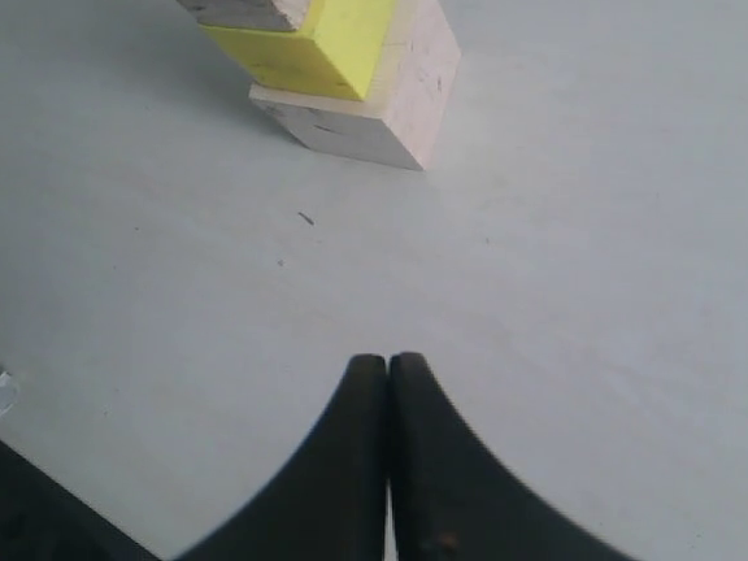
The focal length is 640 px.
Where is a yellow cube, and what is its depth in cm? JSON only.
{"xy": [327, 57], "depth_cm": 27.6}
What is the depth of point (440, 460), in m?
0.081
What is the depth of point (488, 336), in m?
0.343
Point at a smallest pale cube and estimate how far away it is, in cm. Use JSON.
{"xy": [391, 129], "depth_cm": 32.2}
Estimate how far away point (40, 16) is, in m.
0.541
